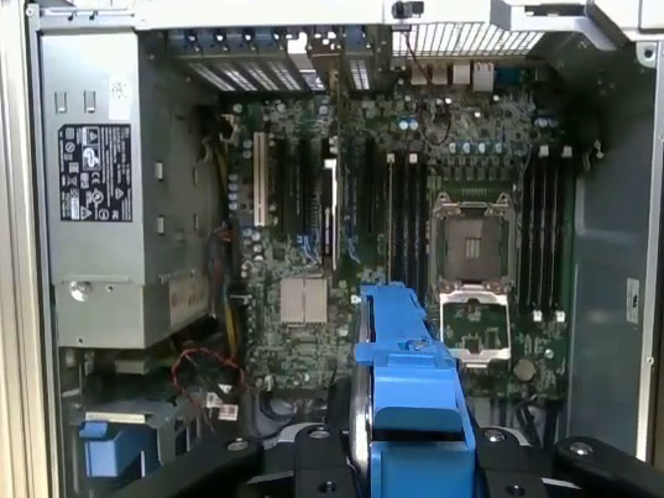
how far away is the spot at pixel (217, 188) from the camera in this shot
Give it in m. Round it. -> approx. 0.47 m
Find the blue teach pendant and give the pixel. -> not in view
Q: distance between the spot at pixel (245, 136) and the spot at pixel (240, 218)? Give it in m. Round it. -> approx. 0.08 m
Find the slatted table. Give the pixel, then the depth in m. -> not visible
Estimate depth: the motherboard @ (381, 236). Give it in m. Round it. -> approx. 0.46 m
